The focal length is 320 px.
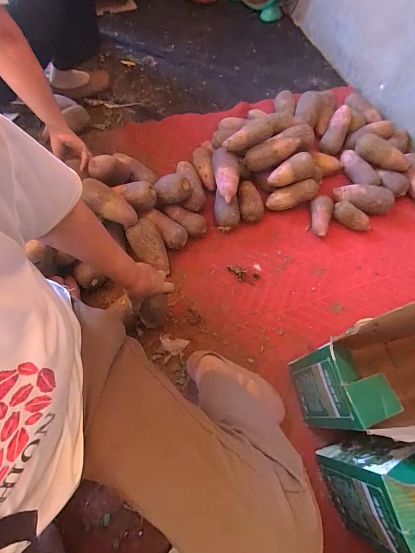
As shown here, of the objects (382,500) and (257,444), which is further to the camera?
(382,500)

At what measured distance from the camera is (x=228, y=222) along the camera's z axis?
0.893m

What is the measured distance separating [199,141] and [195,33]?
0.594 m

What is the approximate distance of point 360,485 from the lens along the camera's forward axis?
0.568 m

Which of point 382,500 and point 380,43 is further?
point 380,43

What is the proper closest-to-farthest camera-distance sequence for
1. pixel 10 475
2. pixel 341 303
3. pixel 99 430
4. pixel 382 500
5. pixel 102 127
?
pixel 10 475 < pixel 99 430 < pixel 382 500 < pixel 341 303 < pixel 102 127

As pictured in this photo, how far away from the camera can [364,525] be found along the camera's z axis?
60.4 cm

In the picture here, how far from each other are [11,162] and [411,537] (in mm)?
646

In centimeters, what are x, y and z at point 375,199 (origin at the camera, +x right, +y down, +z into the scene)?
(46.9, -21.9, 90.4)

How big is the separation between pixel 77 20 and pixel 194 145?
19.10 inches

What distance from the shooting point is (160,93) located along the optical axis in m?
1.066

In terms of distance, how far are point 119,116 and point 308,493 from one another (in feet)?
3.564

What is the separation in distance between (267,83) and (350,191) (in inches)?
21.74

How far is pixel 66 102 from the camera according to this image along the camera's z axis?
929 millimetres

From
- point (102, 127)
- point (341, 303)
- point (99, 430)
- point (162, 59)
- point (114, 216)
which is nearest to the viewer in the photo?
point (99, 430)

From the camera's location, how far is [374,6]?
97.3cm

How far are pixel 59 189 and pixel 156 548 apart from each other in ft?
2.215

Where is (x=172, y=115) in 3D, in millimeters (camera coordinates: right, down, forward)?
(-117, -538, 1025)

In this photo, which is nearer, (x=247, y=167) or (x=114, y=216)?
(x=114, y=216)

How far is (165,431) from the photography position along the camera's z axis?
0.378m

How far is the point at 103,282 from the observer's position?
78.5 centimetres

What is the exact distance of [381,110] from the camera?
105.4 cm

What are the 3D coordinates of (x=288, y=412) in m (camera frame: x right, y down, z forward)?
(0.182, 0.302, 0.773)
